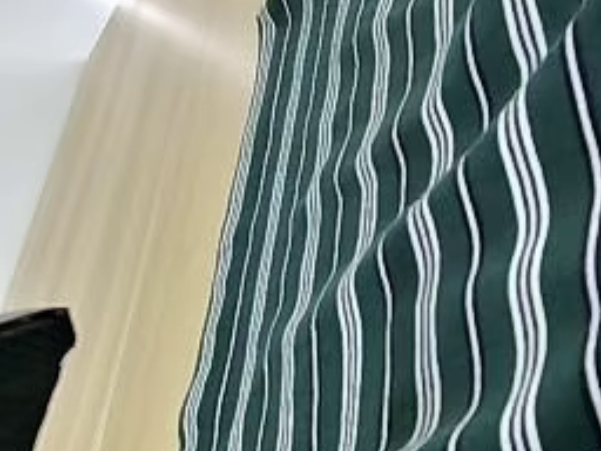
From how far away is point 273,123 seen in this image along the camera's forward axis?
1.240ft

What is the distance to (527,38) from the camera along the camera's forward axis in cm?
20.5

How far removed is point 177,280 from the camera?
425mm

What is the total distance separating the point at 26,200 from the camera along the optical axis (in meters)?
0.838

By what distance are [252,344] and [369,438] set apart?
115 millimetres

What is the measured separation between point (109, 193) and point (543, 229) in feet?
1.735

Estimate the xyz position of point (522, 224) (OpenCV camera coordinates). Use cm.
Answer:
(5.7, 0.0, 17.7)

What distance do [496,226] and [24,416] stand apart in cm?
13.1

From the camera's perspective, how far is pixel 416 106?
25.5cm

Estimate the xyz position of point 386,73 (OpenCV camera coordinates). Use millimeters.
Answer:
(35, -61, 288)

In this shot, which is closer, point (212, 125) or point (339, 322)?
point (339, 322)

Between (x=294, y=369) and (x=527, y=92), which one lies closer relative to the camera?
(x=527, y=92)

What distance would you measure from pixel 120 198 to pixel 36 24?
0.406 metres

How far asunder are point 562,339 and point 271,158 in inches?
9.23

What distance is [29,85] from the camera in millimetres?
882

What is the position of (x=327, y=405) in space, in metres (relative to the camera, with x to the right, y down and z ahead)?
(0.009, 0.061, 0.238)

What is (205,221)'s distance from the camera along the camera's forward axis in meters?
0.421

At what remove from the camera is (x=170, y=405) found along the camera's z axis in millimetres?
371

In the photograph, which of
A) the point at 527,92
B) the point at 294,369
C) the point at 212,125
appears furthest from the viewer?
the point at 212,125

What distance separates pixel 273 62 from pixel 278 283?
15.2 centimetres

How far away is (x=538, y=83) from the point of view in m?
0.184

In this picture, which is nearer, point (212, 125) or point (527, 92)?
point (527, 92)

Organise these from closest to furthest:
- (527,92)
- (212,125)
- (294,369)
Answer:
(527,92) → (294,369) → (212,125)
